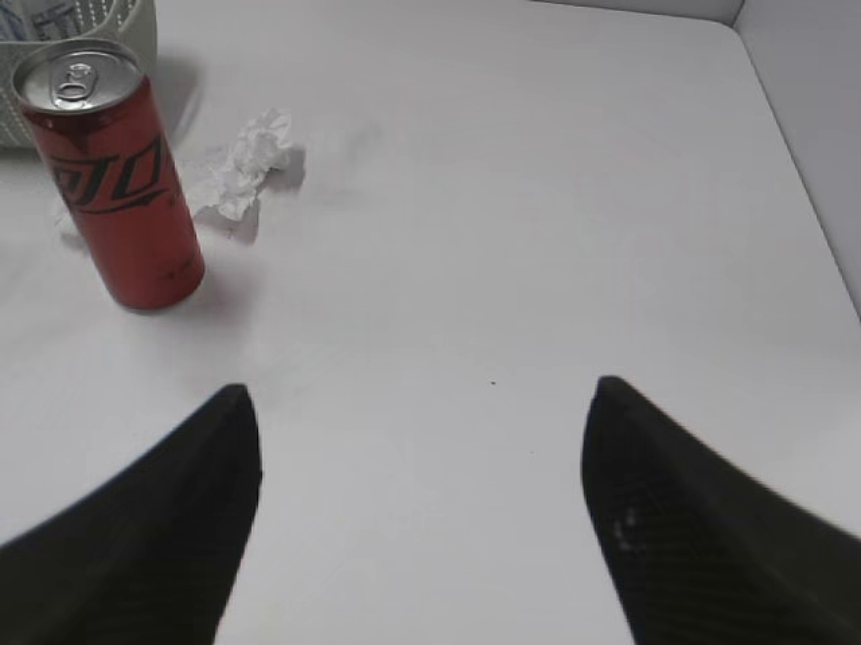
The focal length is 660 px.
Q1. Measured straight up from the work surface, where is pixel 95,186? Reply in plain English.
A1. Pixel 95,186 is 3.9 in above the work surface.

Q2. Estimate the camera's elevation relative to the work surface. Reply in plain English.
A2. The lens's height over the work surface is 12.4 in.

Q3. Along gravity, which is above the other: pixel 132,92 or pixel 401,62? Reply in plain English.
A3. Of pixel 132,92 and pixel 401,62, pixel 132,92 is higher.

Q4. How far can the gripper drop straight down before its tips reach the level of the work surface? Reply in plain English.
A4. To bring its tips level with the work surface, the hand must descend 8.1 in.

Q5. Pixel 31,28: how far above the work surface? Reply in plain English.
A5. Pixel 31,28 is 0.8 in above the work surface.

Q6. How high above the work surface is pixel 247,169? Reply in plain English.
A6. Pixel 247,169 is 0.7 in above the work surface.

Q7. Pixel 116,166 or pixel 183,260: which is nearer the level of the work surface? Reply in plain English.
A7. The one that's lower is pixel 183,260.

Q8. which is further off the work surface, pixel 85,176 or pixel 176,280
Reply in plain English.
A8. The one that's higher is pixel 85,176.

